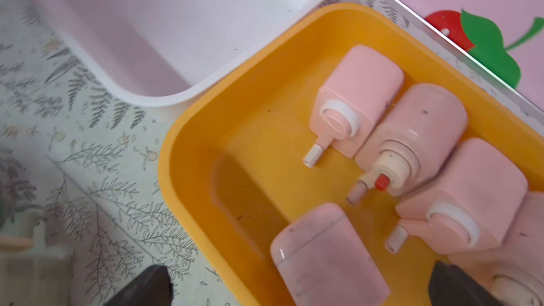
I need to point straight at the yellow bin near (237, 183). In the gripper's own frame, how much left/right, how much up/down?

left: 6.0 centimeters, down: 7.3 centimeters

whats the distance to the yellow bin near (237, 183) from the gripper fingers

17.5 centimeters

